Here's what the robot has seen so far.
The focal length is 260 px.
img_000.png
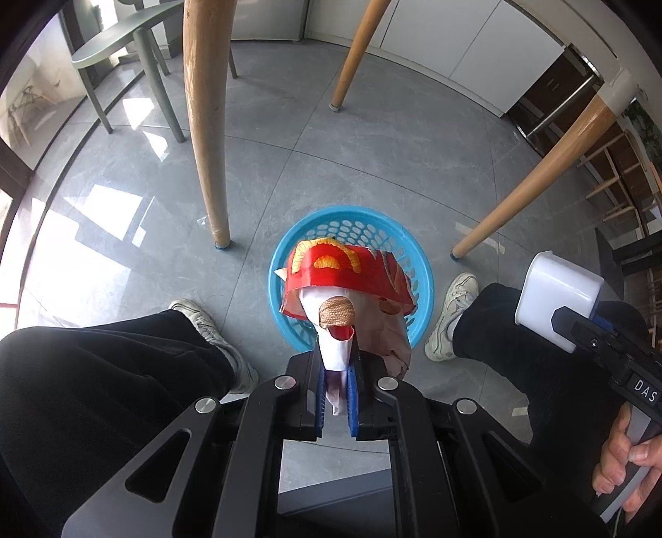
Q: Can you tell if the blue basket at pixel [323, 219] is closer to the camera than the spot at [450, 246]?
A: Yes
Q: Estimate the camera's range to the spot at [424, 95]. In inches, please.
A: ~36.7 in
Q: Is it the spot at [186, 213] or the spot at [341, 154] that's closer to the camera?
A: The spot at [186, 213]
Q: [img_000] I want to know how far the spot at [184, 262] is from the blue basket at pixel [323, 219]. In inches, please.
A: ~16.4 in
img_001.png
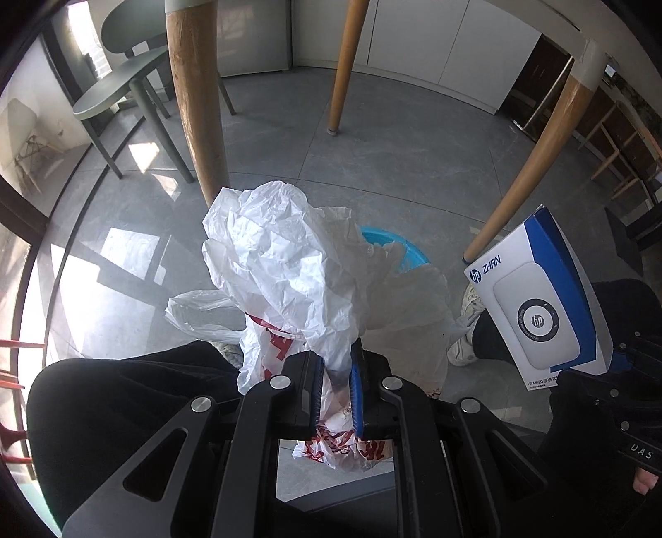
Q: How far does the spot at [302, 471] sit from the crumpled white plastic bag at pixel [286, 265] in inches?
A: ~26.3 in
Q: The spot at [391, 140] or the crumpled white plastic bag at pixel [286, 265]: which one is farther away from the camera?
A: The spot at [391, 140]
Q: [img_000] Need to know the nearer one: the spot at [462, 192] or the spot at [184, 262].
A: The spot at [184, 262]
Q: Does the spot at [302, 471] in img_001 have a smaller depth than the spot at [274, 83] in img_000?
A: Yes
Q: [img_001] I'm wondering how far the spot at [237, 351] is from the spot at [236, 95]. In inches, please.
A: ~47.0 in
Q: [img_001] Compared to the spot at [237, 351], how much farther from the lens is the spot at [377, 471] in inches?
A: ~3.2 in
